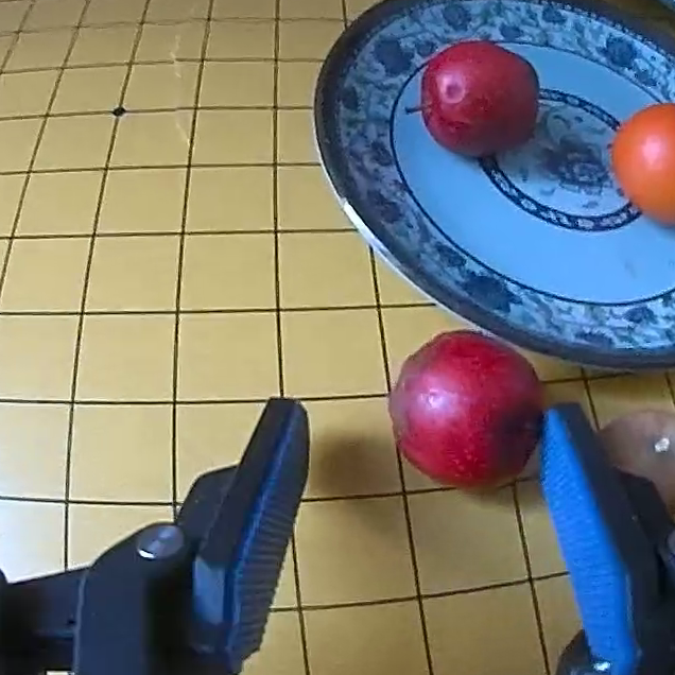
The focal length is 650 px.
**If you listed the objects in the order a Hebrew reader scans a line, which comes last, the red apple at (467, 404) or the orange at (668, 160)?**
The red apple.

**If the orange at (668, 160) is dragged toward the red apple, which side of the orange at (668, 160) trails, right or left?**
Right.

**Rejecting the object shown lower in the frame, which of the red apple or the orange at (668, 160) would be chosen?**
The orange.

